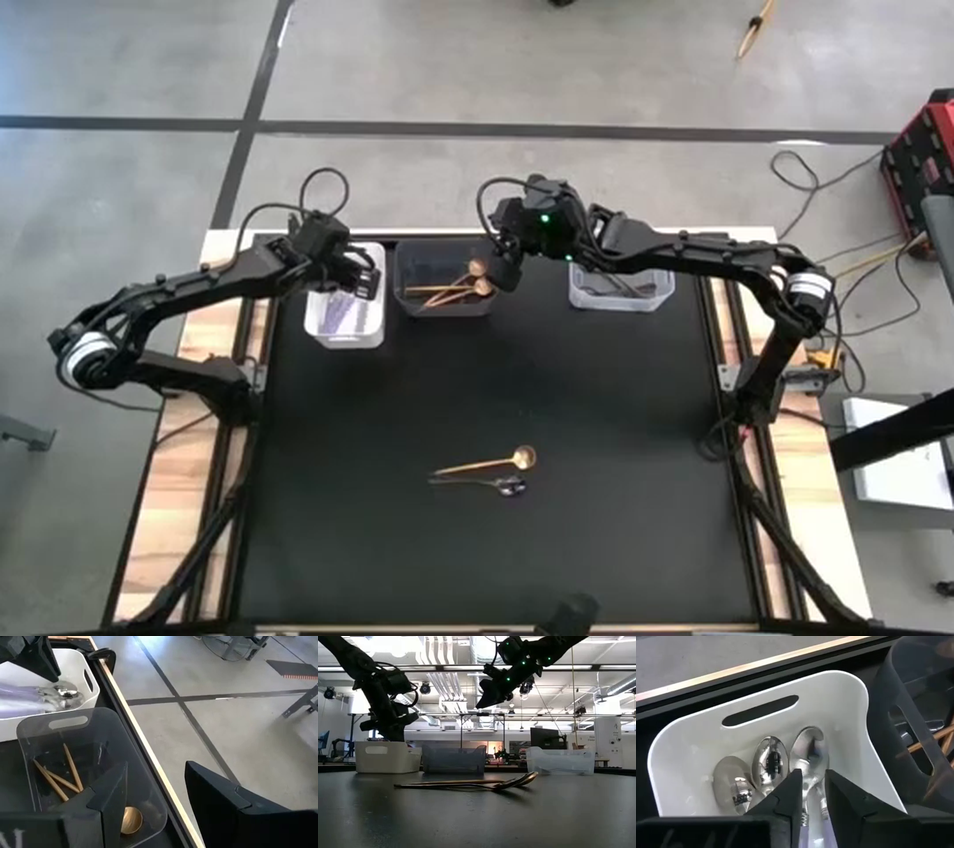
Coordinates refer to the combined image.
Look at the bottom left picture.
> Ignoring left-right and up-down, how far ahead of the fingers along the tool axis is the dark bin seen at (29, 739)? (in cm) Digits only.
16.2
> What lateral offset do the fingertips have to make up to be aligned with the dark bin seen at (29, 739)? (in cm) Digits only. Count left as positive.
17.2
